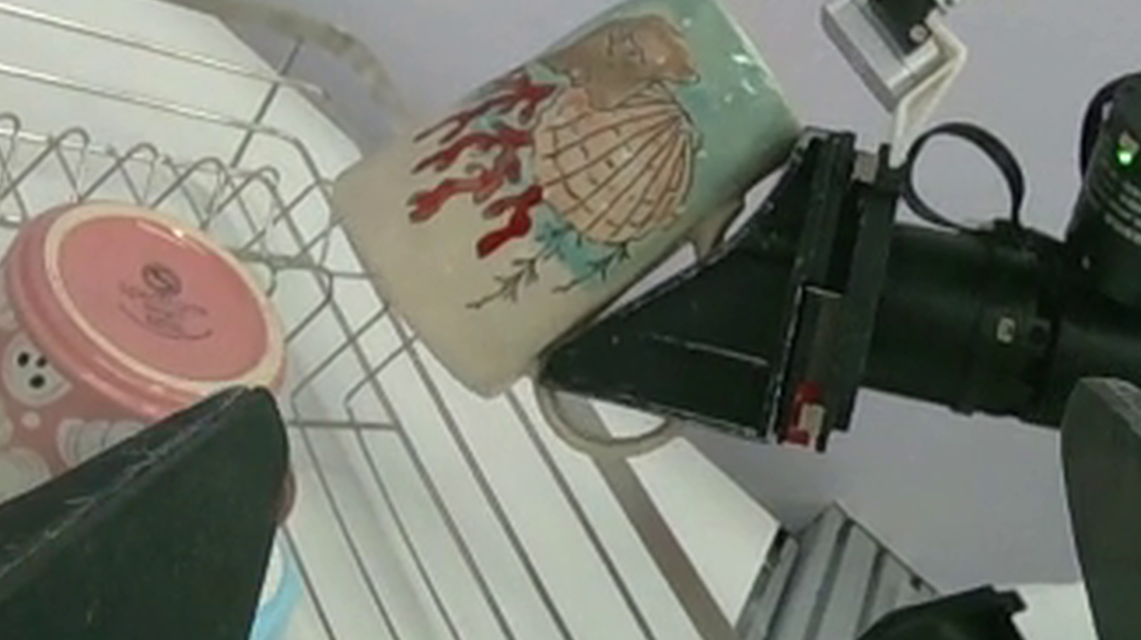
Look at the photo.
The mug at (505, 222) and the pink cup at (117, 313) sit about 0.12 m from each other.
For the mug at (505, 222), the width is 0.08 m.
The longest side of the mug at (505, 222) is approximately 0.14 m.
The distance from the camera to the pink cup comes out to 0.38 m.
